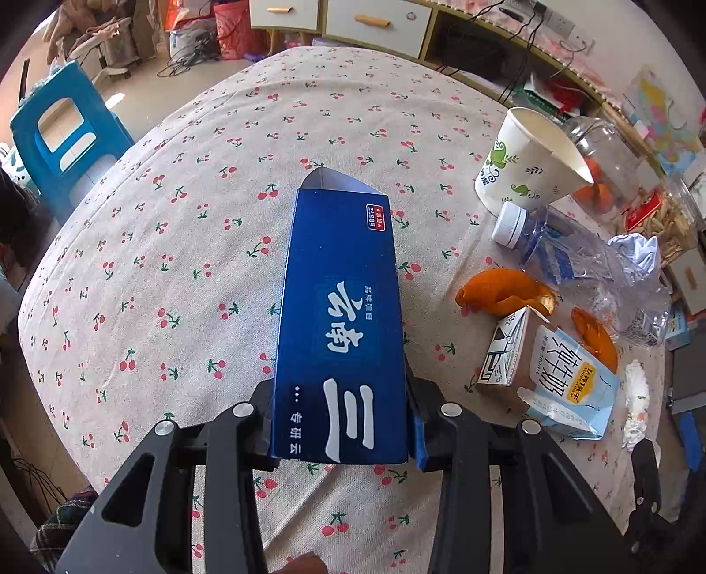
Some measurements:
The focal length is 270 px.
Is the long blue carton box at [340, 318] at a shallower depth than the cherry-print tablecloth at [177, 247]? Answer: yes
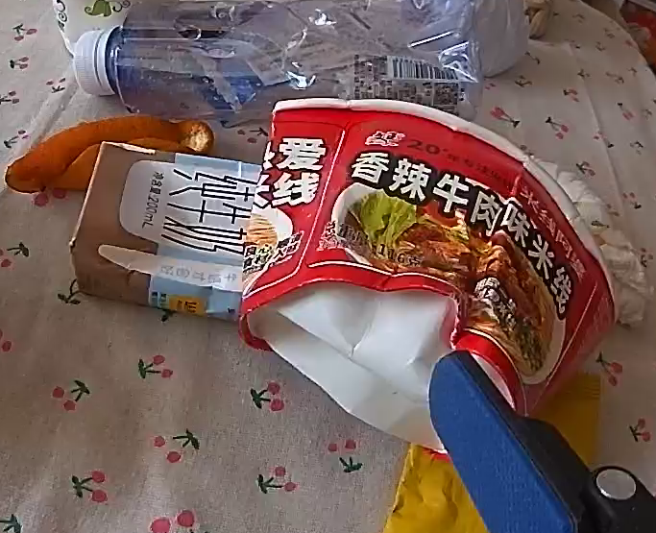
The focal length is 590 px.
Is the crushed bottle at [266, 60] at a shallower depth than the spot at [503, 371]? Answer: no
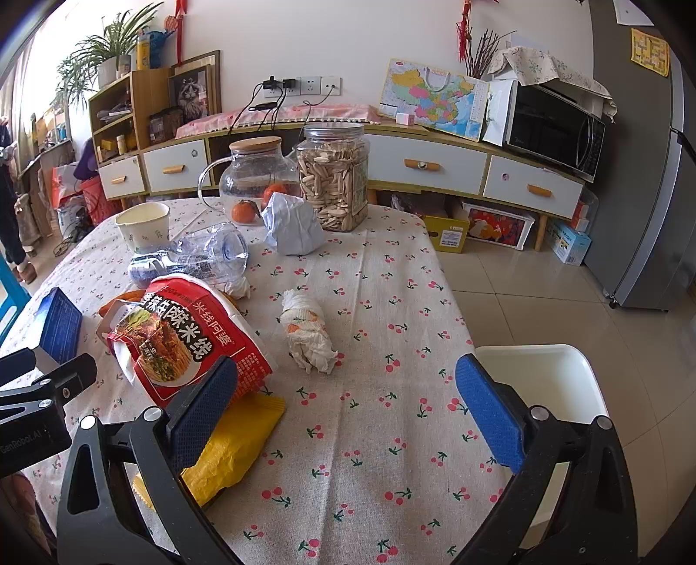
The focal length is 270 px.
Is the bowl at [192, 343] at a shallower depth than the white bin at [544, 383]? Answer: yes
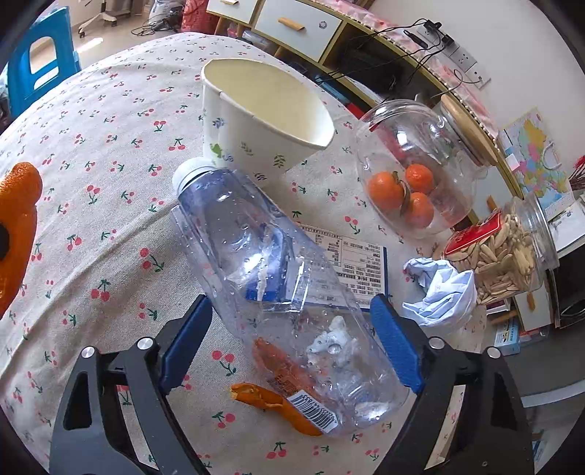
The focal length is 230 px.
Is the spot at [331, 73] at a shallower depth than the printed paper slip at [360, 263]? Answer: no
